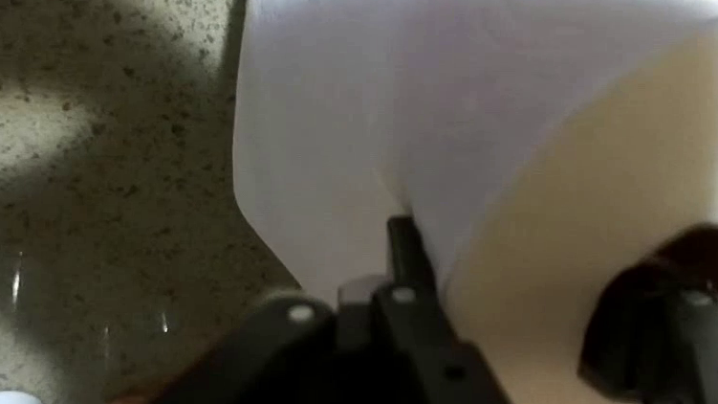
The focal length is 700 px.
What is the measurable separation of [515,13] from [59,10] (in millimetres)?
437

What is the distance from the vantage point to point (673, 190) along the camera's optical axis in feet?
0.404

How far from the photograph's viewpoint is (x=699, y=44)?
0.110 meters

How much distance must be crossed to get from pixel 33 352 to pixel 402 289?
0.613m

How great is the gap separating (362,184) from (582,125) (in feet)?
0.231

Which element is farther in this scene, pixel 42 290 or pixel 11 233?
pixel 42 290

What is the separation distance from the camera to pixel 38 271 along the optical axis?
0.596 m

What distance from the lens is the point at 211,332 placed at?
0.707 m

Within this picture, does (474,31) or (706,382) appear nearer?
(706,382)

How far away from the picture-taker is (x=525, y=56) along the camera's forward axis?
0.128m

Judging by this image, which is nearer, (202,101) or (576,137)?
(576,137)

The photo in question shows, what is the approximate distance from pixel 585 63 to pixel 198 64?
0.459 m

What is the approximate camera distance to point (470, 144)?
130mm

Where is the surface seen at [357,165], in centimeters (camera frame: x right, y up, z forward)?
(-0.1, 0.9, 17.6)

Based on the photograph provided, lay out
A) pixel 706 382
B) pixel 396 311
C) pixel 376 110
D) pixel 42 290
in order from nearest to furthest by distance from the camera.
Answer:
pixel 706 382
pixel 396 311
pixel 376 110
pixel 42 290

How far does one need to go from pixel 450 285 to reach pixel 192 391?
0.049 metres

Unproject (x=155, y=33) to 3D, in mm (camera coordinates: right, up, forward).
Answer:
(-151, 124, 514)

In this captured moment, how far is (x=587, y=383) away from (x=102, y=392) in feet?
2.160

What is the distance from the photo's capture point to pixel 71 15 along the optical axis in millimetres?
491

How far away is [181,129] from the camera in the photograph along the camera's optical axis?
1.851 feet

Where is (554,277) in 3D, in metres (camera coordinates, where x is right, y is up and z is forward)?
(0.036, -0.014, 0.129)

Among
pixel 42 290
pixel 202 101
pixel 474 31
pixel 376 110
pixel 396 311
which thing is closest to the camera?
pixel 396 311

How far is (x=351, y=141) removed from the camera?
0.585 feet
